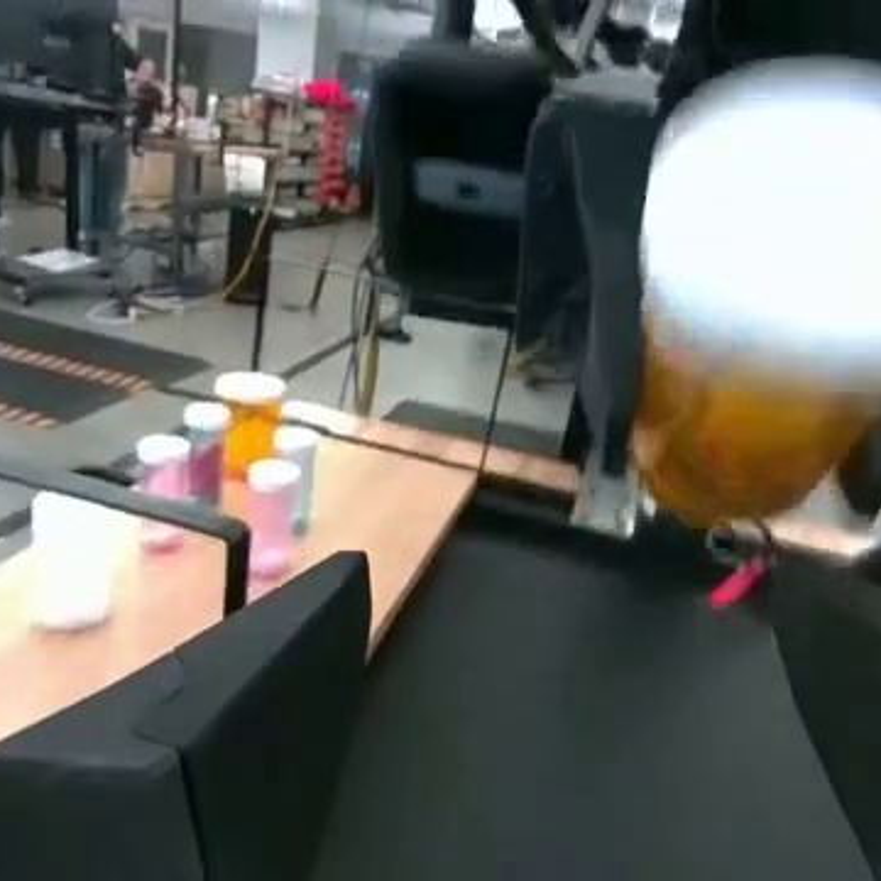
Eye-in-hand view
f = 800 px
depth reading for the cap near (828, 209) (mm): 97
finger alignment to the cap near (828, 209) (mm; positive means right and up): (30, 50)
